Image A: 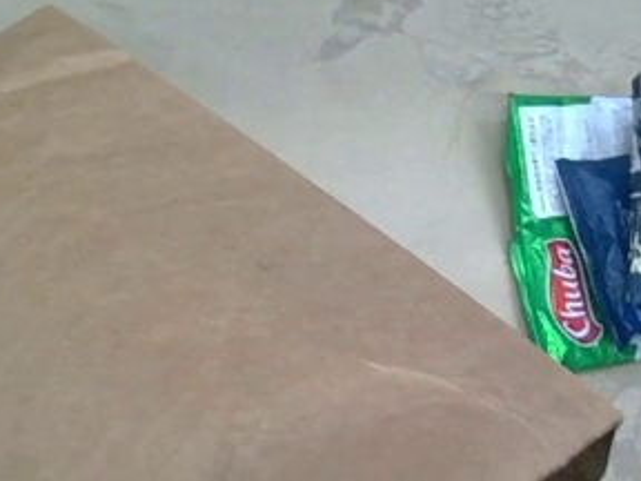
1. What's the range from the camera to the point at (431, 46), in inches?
23.2 inches
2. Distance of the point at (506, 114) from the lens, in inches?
23.4 inches
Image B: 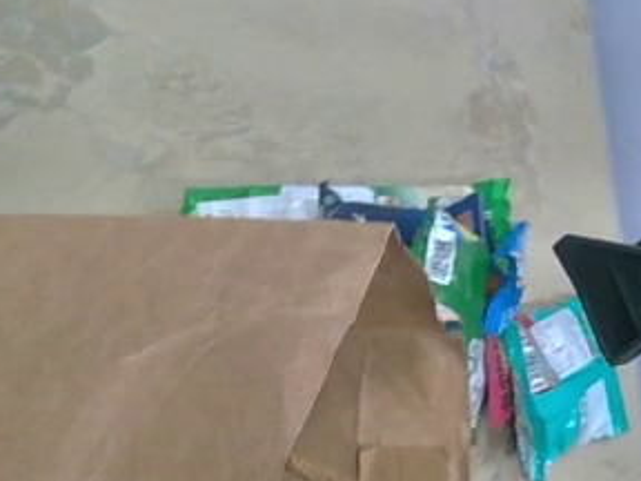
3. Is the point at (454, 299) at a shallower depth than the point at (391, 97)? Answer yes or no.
Yes
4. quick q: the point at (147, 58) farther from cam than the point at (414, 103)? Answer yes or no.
No
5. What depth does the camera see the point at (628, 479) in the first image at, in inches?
21.5 inches
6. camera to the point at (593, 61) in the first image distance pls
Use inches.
25.0 inches
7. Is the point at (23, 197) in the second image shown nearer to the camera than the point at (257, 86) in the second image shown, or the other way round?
The point at (23, 197) in the second image shown
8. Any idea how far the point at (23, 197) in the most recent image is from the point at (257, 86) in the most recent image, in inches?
7.1 inches
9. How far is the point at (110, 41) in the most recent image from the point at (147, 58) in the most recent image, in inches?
1.0 inches
